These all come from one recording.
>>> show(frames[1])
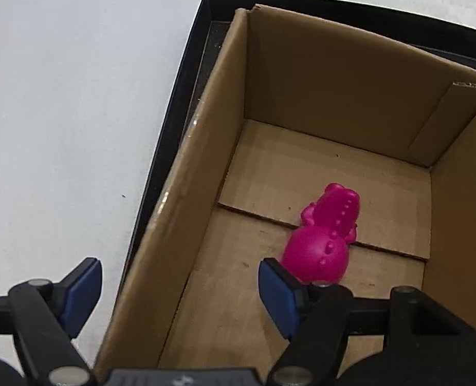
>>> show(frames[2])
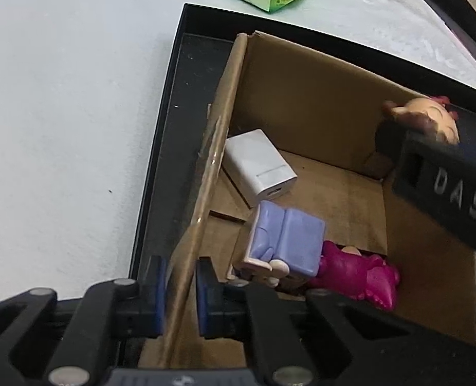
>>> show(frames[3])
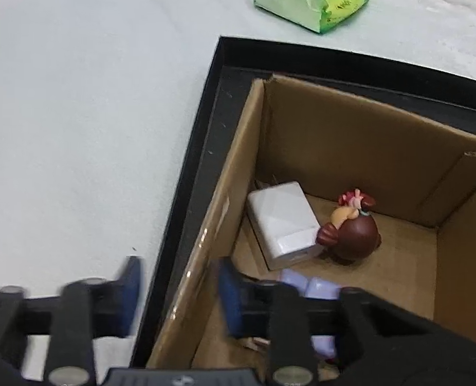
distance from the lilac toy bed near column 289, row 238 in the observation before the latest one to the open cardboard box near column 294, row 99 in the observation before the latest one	9.8 centimeters.
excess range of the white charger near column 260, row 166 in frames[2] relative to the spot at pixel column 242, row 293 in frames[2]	15.2 centimeters.
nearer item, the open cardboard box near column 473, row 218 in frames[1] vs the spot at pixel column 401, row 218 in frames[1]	The open cardboard box near column 473, row 218 in frames[1].
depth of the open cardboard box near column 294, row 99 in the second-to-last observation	25.6 centimeters.
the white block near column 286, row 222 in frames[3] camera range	23.2 centimeters.
